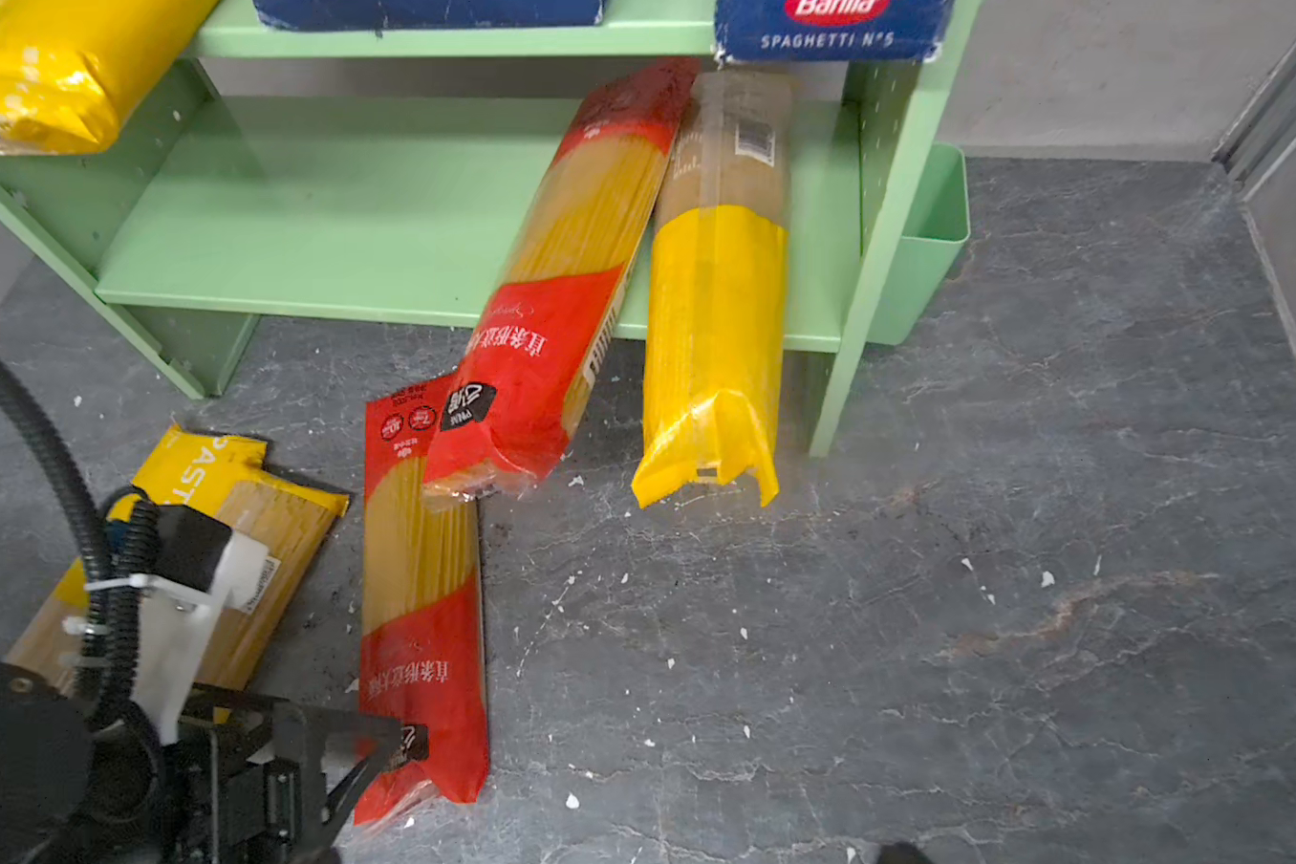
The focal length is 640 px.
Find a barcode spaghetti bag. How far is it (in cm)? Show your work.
Position in the image: (525, 379)
Edges: (508, 260), (620, 302)
Span in pixels = √((620 - 508)² + (302 - 260)²) = 120 px
Real span ≈ 6.4 cm
Distance from the camera = focal length × real span / span in pixels = 640 × 6.4 / 120 = 34.1 cm
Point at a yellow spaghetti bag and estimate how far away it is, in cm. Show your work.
Position in the image: (722, 212)
Edges: (651, 286), (785, 291)
Span in pixels = √((785 - 651)² + (291 - 286)²) = 134 px
Real span ≈ 7.0 cm
Distance from the camera = focal length × real span / span in pixels = 640 × 7.0 / 134 = 33.4 cm
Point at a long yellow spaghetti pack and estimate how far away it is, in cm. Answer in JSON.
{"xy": [199, 471], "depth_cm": 47.7}
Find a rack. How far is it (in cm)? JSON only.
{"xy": [320, 208], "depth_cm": 42.9}
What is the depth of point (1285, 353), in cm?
46.4
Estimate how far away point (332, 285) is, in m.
0.399
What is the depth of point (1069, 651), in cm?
39.0
